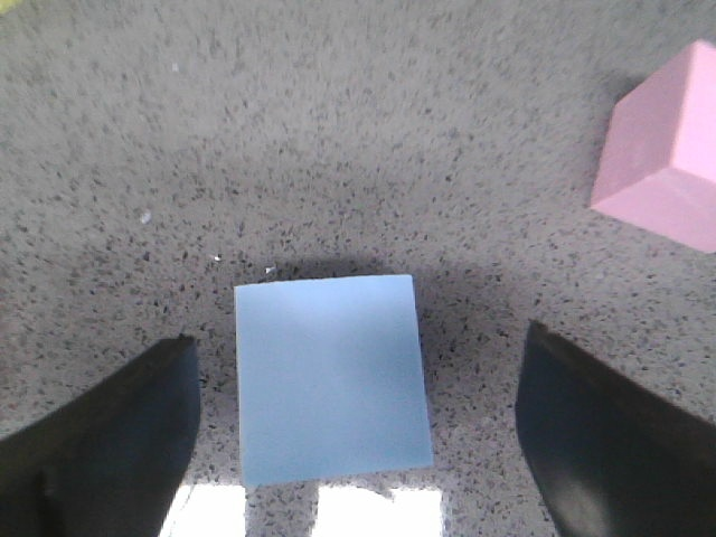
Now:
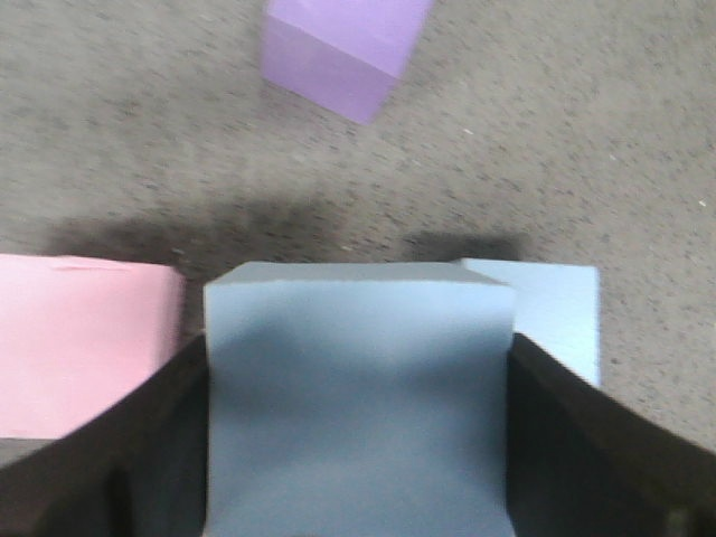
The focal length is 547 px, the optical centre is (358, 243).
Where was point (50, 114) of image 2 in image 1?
out of view
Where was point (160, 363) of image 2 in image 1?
out of view
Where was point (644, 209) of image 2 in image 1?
out of view
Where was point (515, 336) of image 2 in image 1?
on the gripper
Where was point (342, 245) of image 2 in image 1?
out of view
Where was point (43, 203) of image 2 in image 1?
[622, 58]
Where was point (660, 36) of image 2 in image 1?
out of view
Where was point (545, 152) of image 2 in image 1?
out of view
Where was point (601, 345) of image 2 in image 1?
out of view
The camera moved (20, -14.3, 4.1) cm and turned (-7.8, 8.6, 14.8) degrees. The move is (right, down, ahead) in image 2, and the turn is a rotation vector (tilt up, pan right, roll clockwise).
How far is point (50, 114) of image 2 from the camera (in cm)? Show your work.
Match in image 1: out of view, so can't triangulate
Depth ~ 25.1 cm
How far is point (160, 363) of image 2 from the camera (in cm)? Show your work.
Match in image 1: out of view, so can't triangulate
Depth ~ 19.7 cm
